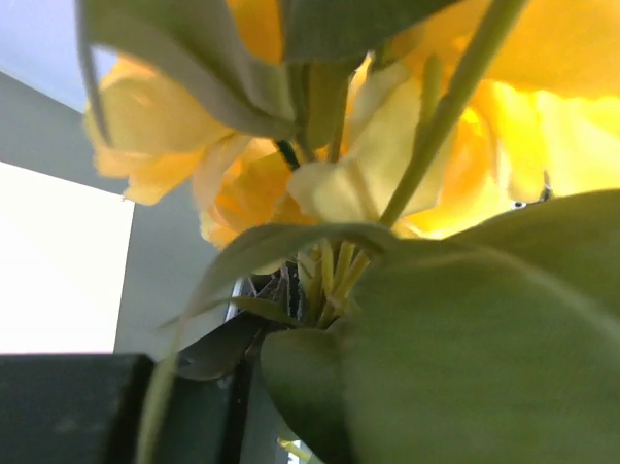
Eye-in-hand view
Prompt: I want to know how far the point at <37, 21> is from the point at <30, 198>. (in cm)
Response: It comes to 32.1 centimetres.

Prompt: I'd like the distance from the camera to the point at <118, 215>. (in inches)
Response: Its depth is about 22.3 inches.

